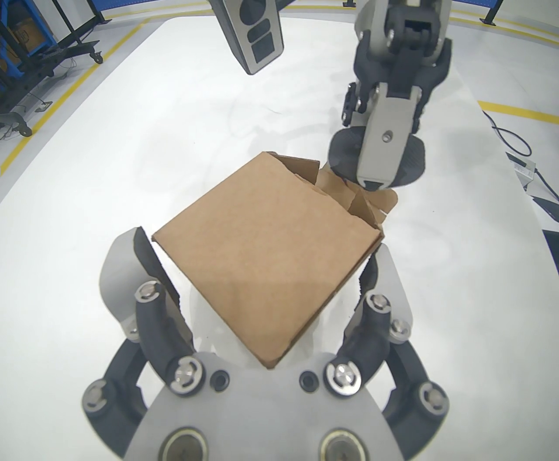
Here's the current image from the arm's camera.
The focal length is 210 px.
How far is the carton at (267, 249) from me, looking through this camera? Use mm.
97 mm.
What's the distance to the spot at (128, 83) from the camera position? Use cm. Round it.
32 cm.
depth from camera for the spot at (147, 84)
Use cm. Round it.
31 cm.
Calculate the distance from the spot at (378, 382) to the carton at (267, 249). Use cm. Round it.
13 cm.
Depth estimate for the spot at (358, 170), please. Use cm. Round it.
12 cm.
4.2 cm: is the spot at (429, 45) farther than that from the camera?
Yep.
